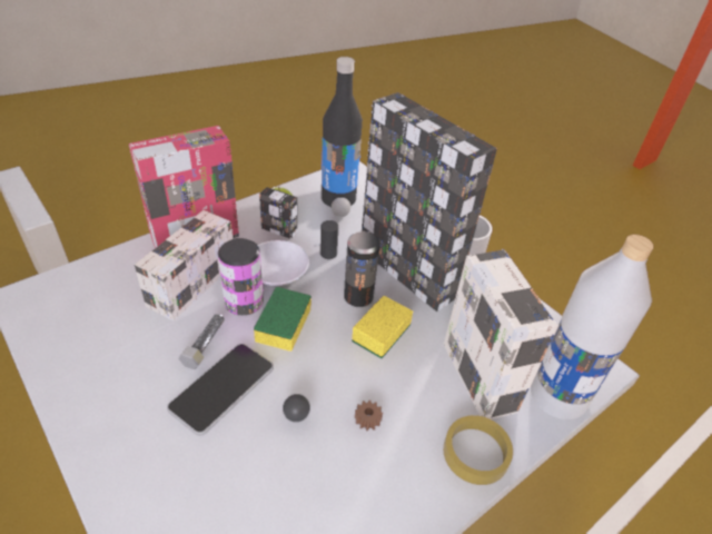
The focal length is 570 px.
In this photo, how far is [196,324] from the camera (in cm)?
94.1

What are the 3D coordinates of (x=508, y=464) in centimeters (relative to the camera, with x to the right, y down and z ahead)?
(20.6, 26.6, 76.7)

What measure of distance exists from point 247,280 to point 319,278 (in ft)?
0.557

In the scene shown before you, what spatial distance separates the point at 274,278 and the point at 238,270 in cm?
14.4

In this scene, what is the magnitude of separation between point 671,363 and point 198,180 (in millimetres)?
1879

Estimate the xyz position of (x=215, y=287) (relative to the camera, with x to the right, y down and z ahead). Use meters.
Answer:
(-0.248, 0.036, 1.005)

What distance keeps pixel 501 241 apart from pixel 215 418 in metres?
1.957

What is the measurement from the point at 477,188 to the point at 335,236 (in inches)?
11.92

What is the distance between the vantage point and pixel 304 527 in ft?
2.341

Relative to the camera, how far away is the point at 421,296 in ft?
3.314

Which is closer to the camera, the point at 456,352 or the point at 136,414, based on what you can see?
the point at 136,414

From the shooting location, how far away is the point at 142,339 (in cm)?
91.1

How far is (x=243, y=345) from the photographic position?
90.5 cm

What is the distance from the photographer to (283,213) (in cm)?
107.4

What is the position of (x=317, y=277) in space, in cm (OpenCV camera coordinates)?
(-7.0, 1.9, 103.9)

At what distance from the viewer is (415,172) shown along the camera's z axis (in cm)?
88.4

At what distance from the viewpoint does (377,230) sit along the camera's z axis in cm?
102.8

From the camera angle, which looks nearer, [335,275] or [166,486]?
[166,486]

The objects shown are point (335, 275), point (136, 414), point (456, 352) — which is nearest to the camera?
point (136, 414)

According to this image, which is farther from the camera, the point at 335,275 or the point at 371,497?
the point at 335,275

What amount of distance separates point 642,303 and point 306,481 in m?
0.483

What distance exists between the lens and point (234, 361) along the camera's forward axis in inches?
34.73

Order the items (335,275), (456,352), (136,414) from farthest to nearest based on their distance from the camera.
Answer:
(335,275) > (456,352) > (136,414)
